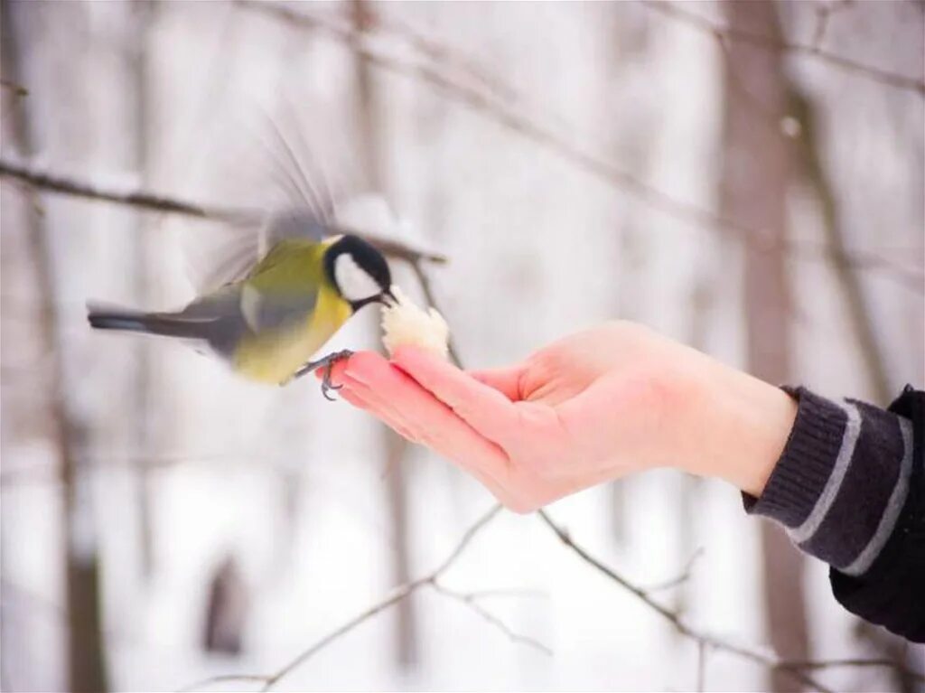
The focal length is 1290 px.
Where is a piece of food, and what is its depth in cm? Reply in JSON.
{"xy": [414, 326], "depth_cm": 49.6}
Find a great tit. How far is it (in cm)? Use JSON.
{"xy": [276, 305], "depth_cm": 52.3}
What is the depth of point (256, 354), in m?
0.523
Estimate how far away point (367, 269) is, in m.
0.530
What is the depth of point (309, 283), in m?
0.529
